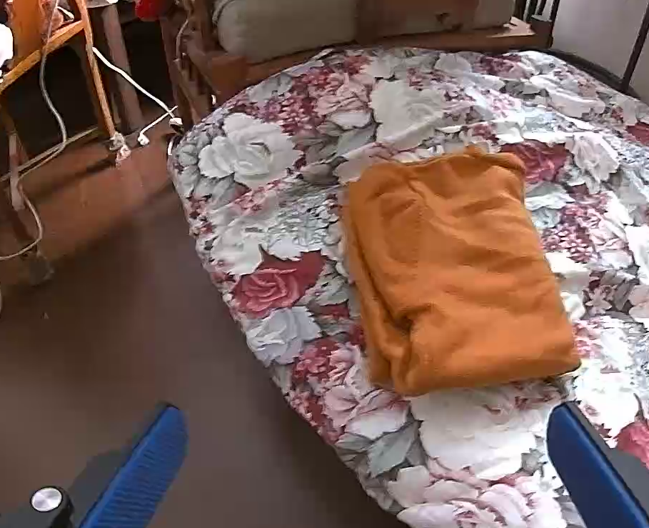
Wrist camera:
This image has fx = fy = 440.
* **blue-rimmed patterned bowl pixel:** Not visible.
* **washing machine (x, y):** Washing machine not found.
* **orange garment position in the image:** (455, 274)
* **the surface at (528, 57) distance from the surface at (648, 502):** 68.8 centimeters.
